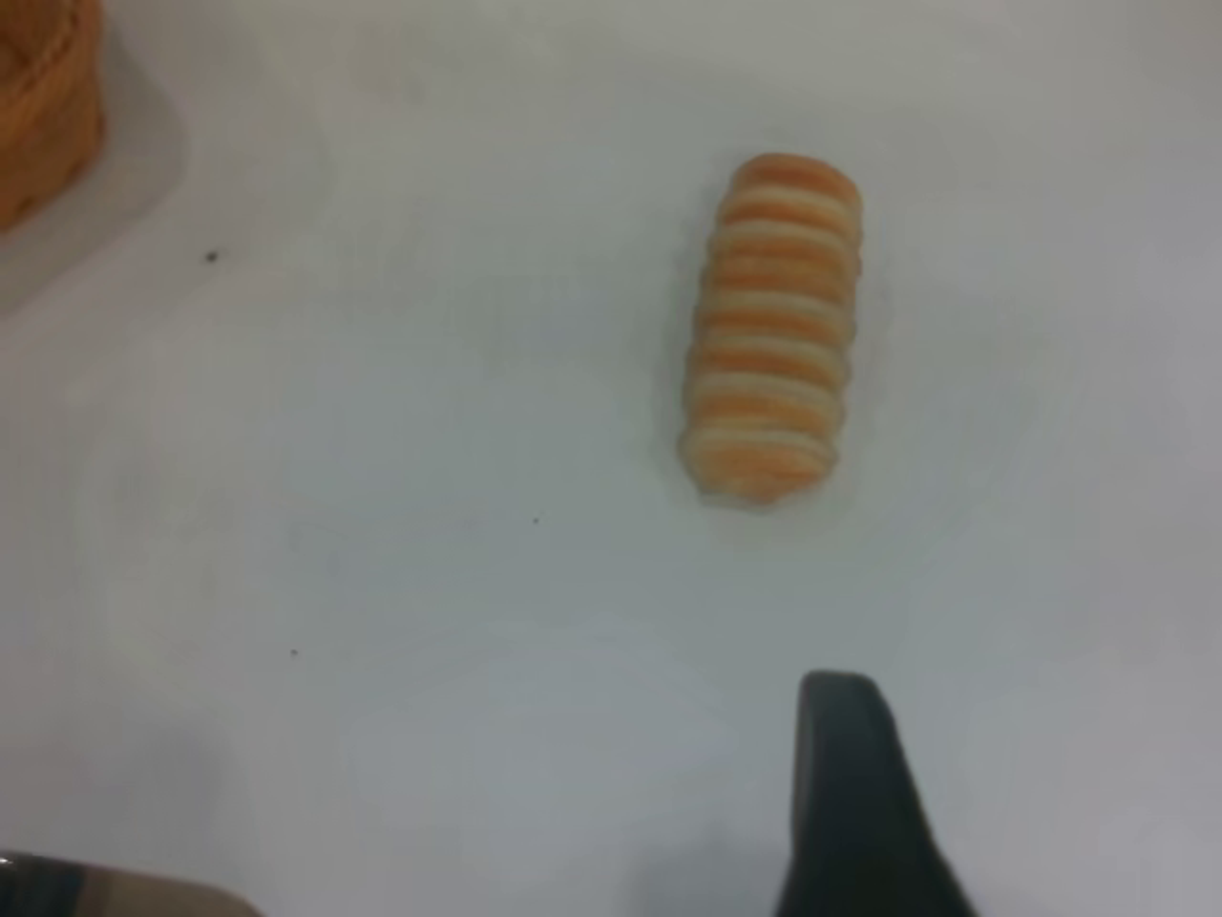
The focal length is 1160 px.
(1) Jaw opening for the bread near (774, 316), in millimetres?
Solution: 60 millimetres
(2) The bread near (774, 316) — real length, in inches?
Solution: 5.5 inches
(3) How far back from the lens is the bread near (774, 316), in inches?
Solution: 17.3 inches
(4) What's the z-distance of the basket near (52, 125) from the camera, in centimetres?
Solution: 45.9 centimetres
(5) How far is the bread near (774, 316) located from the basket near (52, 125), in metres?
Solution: 0.291 metres
